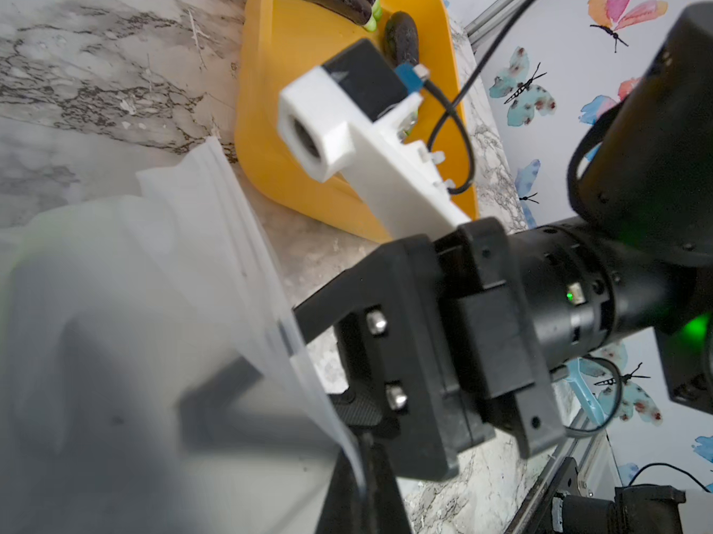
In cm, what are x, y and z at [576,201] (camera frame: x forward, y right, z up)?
(13.2, 8.1, 2.3)

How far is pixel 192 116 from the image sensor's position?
0.248m

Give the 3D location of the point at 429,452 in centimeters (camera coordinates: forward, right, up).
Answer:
(9.5, 1.9, -4.5)

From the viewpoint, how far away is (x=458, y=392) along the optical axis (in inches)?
3.80

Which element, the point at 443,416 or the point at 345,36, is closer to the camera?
the point at 443,416

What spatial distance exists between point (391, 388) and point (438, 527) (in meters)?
0.288

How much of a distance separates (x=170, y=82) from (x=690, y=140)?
276 mm

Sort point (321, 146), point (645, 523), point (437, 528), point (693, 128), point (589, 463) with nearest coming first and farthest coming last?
point (693, 128) < point (321, 146) < point (437, 528) < point (645, 523) < point (589, 463)

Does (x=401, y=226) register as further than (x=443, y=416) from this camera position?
Yes

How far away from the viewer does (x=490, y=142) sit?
65.7cm

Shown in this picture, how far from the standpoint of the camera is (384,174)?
0.127 metres

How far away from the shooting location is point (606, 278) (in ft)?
0.404

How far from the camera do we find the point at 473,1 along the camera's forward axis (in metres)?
0.677

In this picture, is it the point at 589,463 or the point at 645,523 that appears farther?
the point at 589,463

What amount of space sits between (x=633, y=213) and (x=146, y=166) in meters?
0.244

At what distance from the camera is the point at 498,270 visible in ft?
0.317

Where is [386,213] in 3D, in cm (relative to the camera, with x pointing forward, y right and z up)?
(14.2, 1.2, 2.0)

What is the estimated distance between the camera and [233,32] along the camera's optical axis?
0.291 metres

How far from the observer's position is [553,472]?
19.35 inches

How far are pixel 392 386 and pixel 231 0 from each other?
13.18 inches

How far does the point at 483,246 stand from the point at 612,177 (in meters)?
0.053

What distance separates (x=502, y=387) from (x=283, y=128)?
4.21 inches

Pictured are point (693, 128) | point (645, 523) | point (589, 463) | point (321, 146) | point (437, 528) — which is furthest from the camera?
point (589, 463)
